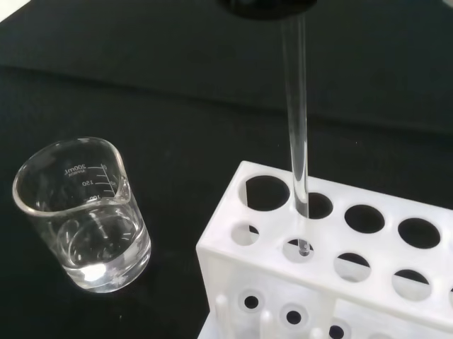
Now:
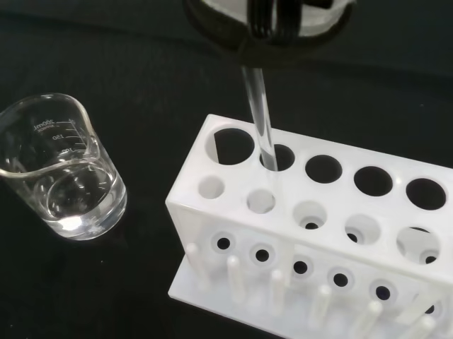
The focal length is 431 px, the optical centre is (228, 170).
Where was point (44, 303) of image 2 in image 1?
out of view
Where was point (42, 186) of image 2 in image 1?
[67, 232]
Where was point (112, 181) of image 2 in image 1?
[137, 231]
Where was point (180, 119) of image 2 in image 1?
[209, 173]
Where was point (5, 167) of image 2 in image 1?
[34, 207]
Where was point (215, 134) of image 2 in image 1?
[247, 182]
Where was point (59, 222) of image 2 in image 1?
[79, 271]
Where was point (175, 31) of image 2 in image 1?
[207, 92]
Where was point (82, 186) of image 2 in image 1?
[106, 236]
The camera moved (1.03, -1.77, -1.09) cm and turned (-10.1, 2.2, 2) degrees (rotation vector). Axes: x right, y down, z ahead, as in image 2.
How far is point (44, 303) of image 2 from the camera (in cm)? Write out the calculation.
Match in image 1: out of view, so can't triangulate
Depth by eye ≈ 31.4 cm
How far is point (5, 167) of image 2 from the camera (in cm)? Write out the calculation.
Match in image 1: (34, 207)
Lens distortion: small
With the camera's turn undone = (34, 207) rotated by (10.1, -2.2, -2) degrees = (14, 138)
Shift in y = 138 - 167 = -29 px
Pixels from centre = 138 - 170 = -32 px
Depth = (focal length * move down - pixels from centre * move ahead) / shift = (431 * (-1.77) - (-32) * (-1.09)) / (-29) = (-762.87 - 34.88) / (-29) = -797.75 / (-29) = 27.5 cm
